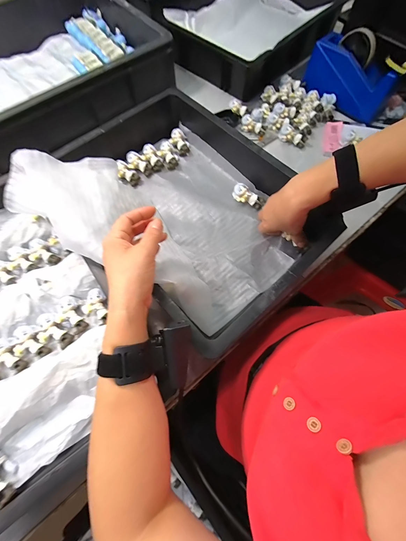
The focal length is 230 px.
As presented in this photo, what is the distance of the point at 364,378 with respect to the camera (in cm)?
18.7

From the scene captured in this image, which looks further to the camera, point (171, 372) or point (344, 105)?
point (344, 105)

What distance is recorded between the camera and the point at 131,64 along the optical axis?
463 millimetres

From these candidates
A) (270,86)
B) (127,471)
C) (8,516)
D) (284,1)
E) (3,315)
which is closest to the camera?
(127,471)

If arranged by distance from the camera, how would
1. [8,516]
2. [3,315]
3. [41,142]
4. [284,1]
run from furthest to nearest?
1. [284,1]
2. [41,142]
3. [3,315]
4. [8,516]

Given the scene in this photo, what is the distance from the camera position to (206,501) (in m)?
0.485

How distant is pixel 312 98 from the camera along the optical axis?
20.68 inches

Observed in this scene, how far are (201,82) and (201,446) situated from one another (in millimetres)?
892

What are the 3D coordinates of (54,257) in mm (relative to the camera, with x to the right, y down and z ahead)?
(-258, -22, 401)

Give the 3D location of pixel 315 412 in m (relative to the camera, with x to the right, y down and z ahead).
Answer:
(0.100, 0.126, 0.205)

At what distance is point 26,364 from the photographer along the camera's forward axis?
0.342 meters

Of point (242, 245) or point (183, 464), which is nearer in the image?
point (242, 245)

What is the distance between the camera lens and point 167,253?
14.50 inches

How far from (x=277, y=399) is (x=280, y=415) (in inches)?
0.68

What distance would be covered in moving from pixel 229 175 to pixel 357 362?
16.18 inches

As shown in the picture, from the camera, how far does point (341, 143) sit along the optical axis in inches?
18.88

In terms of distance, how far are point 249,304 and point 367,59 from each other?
0.549 m

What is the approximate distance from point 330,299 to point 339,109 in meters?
0.559

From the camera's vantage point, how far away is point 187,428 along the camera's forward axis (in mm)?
529

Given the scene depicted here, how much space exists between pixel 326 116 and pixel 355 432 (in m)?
0.595

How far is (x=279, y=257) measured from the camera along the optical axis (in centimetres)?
41.6

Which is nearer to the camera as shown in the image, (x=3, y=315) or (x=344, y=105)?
(x=3, y=315)

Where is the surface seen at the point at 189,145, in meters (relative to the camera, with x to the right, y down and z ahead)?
(-0.031, -0.282, 0.519)
